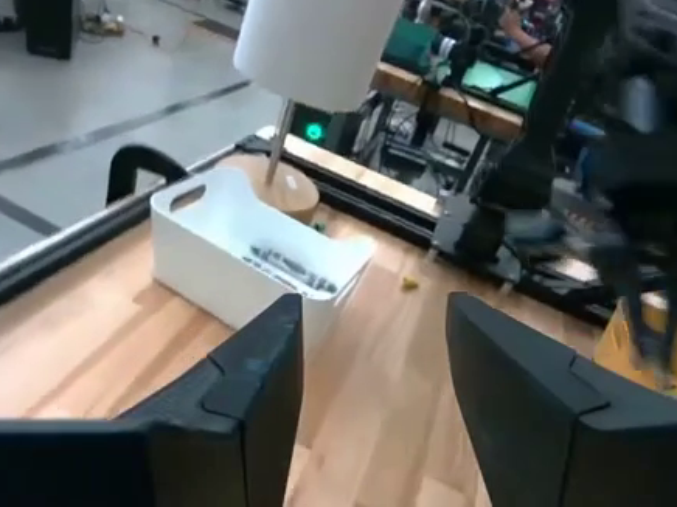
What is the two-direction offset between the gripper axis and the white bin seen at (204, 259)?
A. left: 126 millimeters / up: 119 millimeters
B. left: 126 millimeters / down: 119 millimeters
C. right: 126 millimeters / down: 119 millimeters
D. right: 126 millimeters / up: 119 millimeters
B
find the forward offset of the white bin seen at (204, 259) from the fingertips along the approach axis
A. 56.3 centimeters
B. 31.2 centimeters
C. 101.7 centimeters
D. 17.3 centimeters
B
